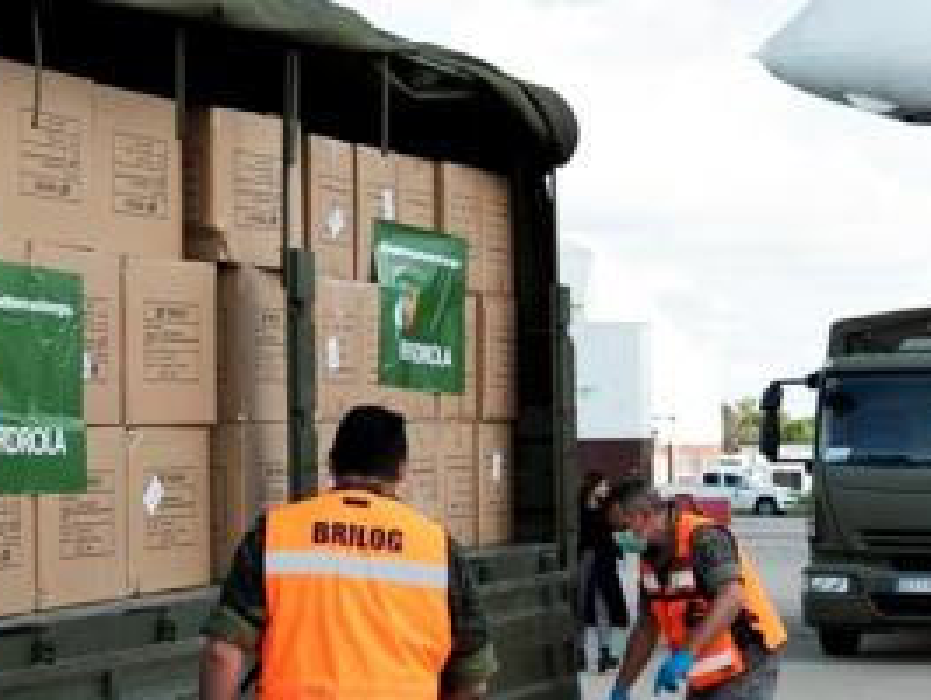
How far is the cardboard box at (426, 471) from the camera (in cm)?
839.8
